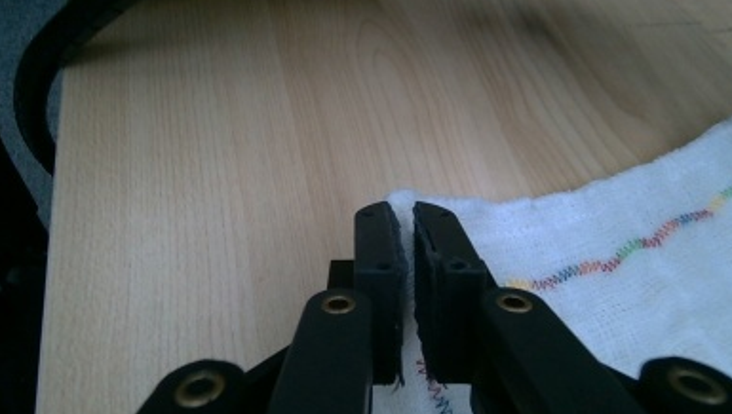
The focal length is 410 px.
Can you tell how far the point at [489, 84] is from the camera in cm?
The point at [489, 84] lies at roughly 19.9 cm from the camera.
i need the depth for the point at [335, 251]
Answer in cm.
From where the picture was taken, the point at [335, 251] is about 14.5 cm away.
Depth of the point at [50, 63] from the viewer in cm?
Along the camera's viewing axis, the point at [50, 63] is 15.7 cm out.
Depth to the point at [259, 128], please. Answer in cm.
Seen from the camera, the point at [259, 128] lies at a depth of 16.3 cm.
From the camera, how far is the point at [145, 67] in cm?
The point at [145, 67] is at a depth of 16.7 cm.
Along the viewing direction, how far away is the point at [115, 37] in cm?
The camera depth at the point at [115, 37] is 17.1 cm.
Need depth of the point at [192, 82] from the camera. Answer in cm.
The point at [192, 82] sits 16.8 cm from the camera.
